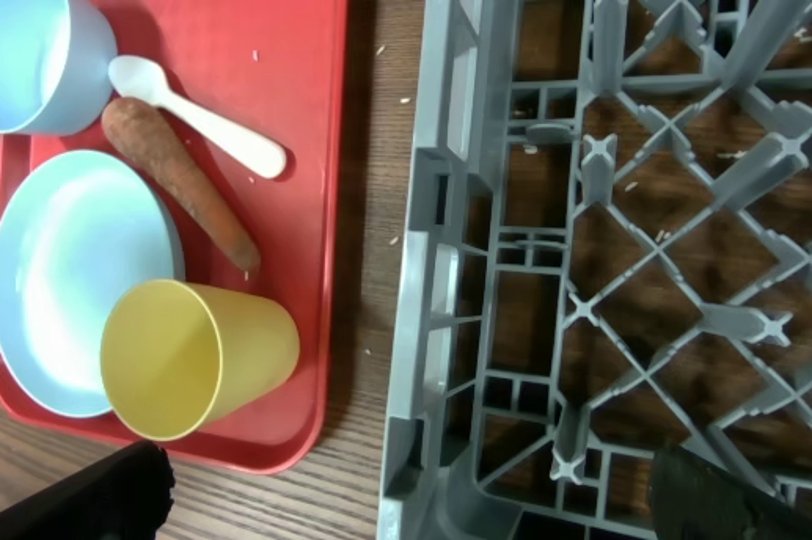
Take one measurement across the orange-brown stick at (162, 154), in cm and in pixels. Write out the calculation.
True size ≈ 13.4 cm
Opposite edges: (110, 102), (257, 249)
Size in pixels = √((257 - 110)² + (249 - 102)²) = 208 px
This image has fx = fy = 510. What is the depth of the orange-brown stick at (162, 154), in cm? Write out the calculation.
Depth = focal length × true size / size in pixels = 510 × 13.4 / 208 = 32.9 cm
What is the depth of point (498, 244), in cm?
25.0
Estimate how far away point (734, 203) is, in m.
0.203
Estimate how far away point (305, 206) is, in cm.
30.7
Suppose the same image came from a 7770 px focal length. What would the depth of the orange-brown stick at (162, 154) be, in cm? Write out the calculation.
Depth = focal length × true size / size in pixels = 7770 × 13.4 / 208 = 500.6 cm
